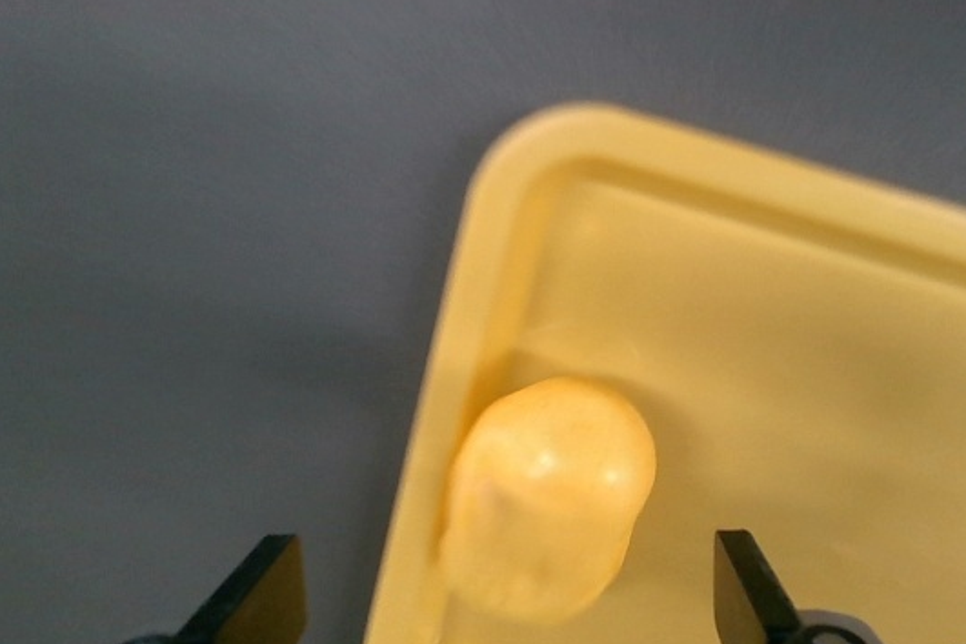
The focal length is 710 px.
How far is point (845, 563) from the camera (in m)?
0.262
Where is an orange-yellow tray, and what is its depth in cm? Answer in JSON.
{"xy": [841, 339], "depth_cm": 23.8}
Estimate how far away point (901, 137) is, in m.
0.221
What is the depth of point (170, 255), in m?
0.250
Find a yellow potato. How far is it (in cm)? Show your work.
Pixel: (552, 493)
Opposite edges: (448, 471), (634, 527)
Apparent size = √((634 - 448)² + (527 - 471)²) = 194 px
True size ≈ 6.1 cm
Distance = focal length · true size / apparent size = 710 · 6.1 / 194 = 22.3 cm
